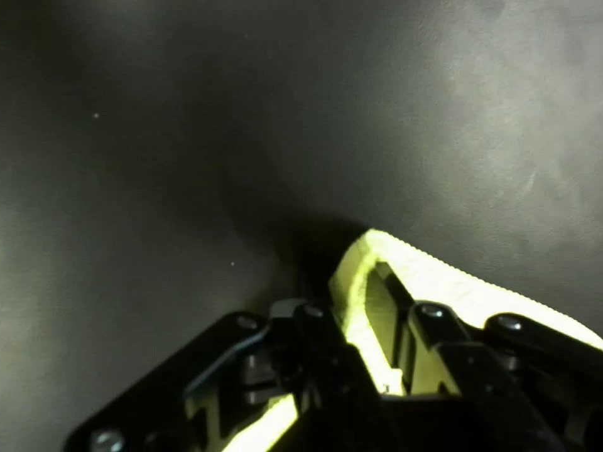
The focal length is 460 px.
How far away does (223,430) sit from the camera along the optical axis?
11.0 centimetres

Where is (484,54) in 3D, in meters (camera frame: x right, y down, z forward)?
(0.063, -0.059, 0.165)

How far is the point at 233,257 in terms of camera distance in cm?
17.0

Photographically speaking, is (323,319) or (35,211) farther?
(35,211)

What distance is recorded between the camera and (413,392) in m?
0.128

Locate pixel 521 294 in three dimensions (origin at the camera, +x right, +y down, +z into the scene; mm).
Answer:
(91, 29, 200)

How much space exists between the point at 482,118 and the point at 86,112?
0.450 ft

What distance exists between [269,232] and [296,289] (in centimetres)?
2.6

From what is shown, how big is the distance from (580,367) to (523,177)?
0.308ft

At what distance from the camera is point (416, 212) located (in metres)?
0.179

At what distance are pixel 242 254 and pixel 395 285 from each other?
0.056 metres

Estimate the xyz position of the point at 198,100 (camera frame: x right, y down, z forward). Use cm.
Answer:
(-3.4, -4.2, 15.0)

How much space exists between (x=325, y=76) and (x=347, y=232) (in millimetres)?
57

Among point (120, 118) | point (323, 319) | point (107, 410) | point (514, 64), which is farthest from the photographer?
point (514, 64)

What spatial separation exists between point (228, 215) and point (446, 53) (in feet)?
0.308

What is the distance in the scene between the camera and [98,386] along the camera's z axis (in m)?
0.176

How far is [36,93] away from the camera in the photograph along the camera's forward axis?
0.139 meters

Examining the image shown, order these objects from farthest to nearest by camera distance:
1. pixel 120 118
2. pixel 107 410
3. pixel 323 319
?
pixel 120 118 > pixel 323 319 > pixel 107 410

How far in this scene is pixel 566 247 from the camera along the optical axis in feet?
0.649

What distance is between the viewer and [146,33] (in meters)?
0.141

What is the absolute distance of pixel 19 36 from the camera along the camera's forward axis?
134mm

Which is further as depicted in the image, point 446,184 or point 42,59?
point 446,184

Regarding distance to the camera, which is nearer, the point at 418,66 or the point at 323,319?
the point at 323,319
